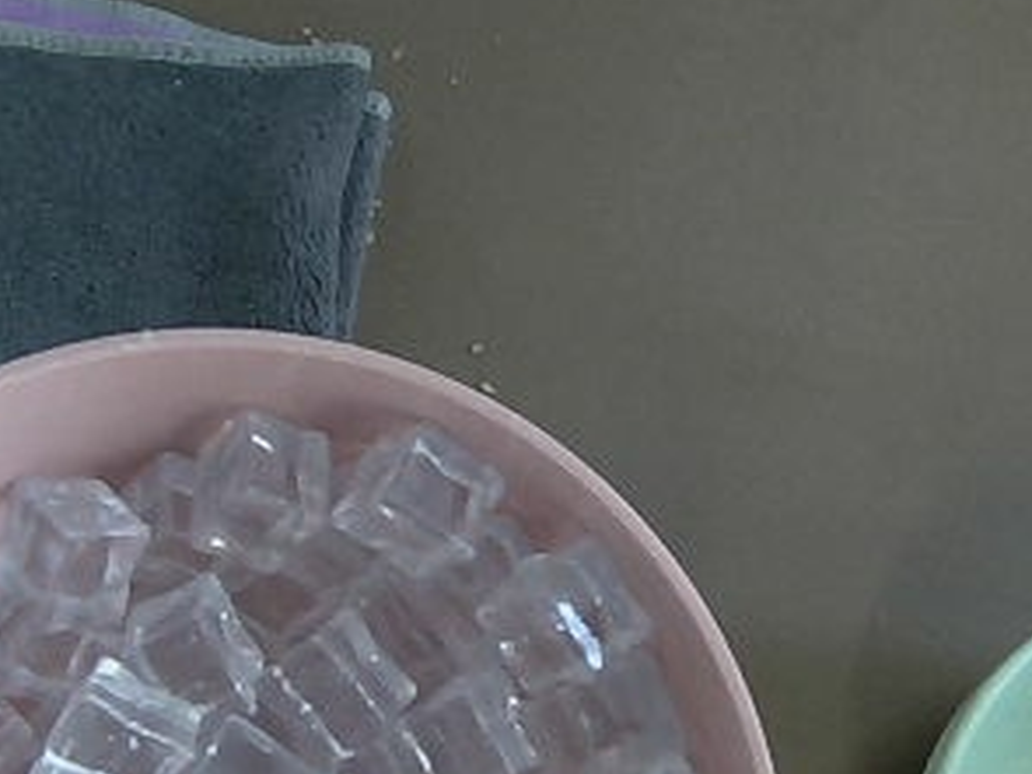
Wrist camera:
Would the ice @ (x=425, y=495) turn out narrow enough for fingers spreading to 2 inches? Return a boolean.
true
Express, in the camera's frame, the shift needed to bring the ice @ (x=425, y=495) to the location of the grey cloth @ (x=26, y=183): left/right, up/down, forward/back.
3.9 inches left, 2.9 inches up, 3.1 inches forward
